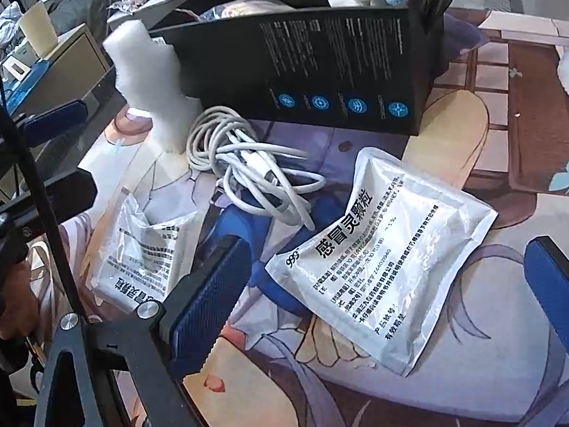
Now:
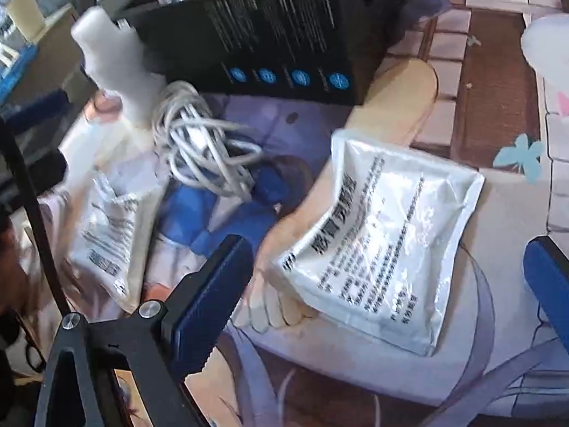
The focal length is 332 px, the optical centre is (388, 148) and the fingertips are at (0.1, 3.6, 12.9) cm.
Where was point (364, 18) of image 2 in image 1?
[424, 46]
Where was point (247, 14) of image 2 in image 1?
[308, 36]
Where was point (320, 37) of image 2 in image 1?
[385, 64]
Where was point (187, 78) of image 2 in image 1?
[226, 103]
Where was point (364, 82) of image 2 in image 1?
[420, 111]
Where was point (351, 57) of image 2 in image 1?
[414, 85]
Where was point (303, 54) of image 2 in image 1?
[364, 81]
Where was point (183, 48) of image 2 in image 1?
[226, 69]
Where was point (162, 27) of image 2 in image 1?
[203, 46]
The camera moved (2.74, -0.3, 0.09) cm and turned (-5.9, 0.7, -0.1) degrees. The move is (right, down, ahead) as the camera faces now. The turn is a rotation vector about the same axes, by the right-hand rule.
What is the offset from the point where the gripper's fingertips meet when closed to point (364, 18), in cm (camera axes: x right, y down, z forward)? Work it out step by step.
In image 1: (424, 46)
Lens distortion: small
With the camera's turn undone = (424, 46) rotated by (5.9, -0.7, 0.1) degrees = (421, 7)
Disparity in x = 421 - 364 = 57 px
Pixels from centre = 421 - 388 = 33 px
Depth = (focal length * move right - pixels from centre * move ahead) / disparity = (332 * 2.74 - 33 * 0.09) / 57 = (909.68 - 2.97) / 57 = 906.71 / 57 = 15.9 cm
Right of the camera ≈ -1.2 cm
Down from the camera ≈ -6.6 cm
Offset = (right, down, depth) - fingertips = (-1.2, -6.6, 15.9) - (0.1, 3.6, 12.9) = (-1.3, -10.2, 3.0) cm
Would closing now pinch that exact spot? no
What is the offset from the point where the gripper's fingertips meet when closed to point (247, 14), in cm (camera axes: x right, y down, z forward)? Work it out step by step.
In image 1: (308, 36)
Lens distortion: too large to triangulate
Depth by eye ≈ 13.6 cm
Right of the camera ≈ -6.6 cm
Down from the camera ≈ -6.3 cm
Offset = (right, down, depth) - fingertips = (-6.6, -6.3, 13.6) - (0.1, 3.6, 12.9) = (-6.7, -9.9, 0.7) cm
Would closing now pinch that exact spot? no
